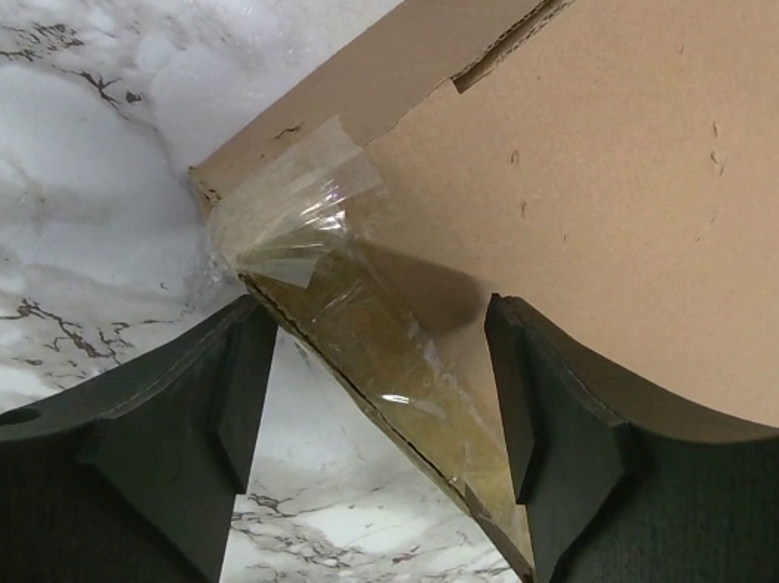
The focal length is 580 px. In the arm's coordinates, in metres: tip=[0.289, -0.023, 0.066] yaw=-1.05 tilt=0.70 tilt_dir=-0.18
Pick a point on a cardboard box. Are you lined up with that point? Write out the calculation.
Cardboard box: pixel (588, 116)
Where the gripper would land if lowered vertically: (381, 308)
Gap right in the picture ≈ 0.053 m
Gap up in the picture ≈ 0.047 m
Picture right, in the arm's axes = (cos(yaw), sin(yaw)) = (cos(-1.05), sin(-1.05)) = (0.498, -0.867)
Picture up, in the arm's axes = (-sin(yaw), cos(yaw)) = (0.867, 0.498)
Move = gap right · picture right + gap up · picture up = 0.053 · (0.498, -0.867) + 0.047 · (0.867, 0.498) = (0.067, -0.023) m
Goal = tip + move = (0.289, -0.023) + (0.067, -0.023) = (0.356, -0.046) m
Distance to move = √(0.067² + (-0.023)²) = 0.071 m
Lined up (within 0.02 m)? 0.071 ≥ 0.02, so no
